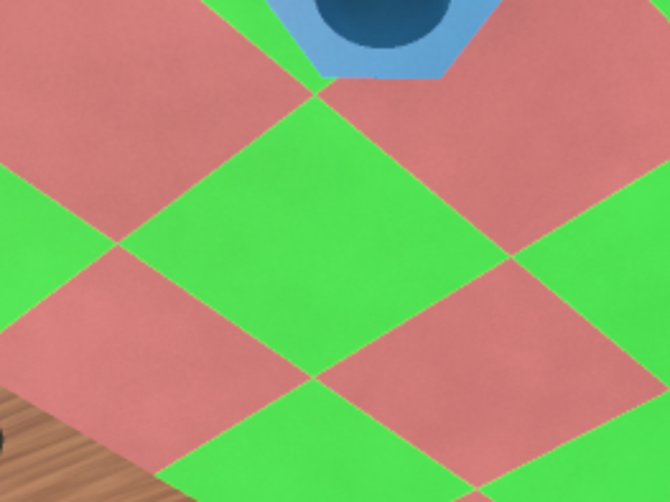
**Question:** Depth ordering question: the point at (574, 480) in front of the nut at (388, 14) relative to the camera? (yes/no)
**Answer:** No

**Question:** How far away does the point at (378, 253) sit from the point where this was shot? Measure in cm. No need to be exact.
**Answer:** Along the camera's viewing axis, the point at (378, 253) is 27 cm out.

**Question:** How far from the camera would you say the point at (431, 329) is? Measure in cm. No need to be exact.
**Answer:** From the viewpoint of this photo, the point at (431, 329) is 28 cm away.

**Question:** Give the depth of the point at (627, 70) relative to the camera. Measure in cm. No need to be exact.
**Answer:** Measured from the camera, the point at (627, 70) is 24 cm away.

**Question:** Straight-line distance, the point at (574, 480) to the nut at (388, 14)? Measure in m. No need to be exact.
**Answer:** The 3D distance between the point at (574, 480) and the nut at (388, 14) comes to 0.14 m.

